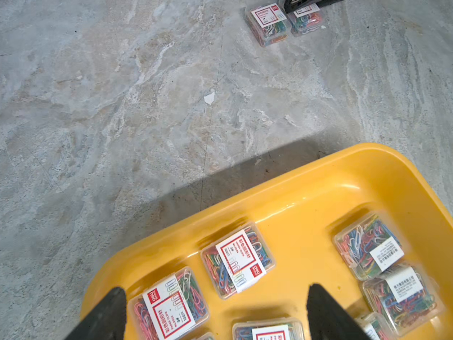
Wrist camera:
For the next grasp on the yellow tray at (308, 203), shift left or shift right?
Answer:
right
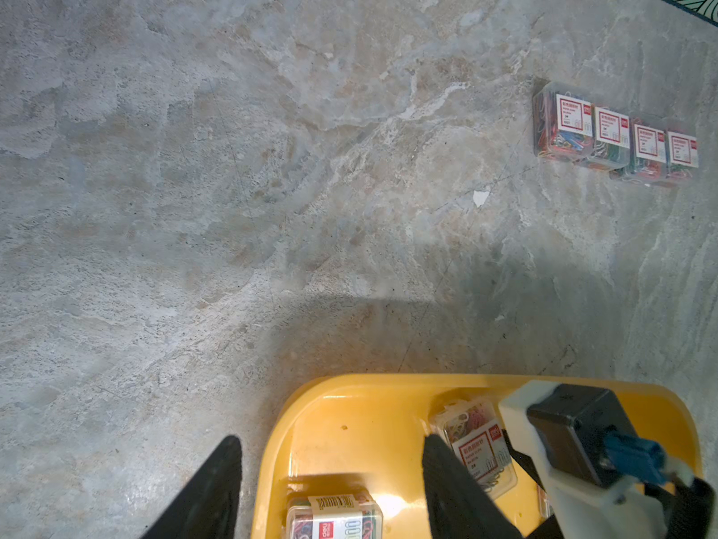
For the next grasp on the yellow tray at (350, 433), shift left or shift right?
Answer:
right
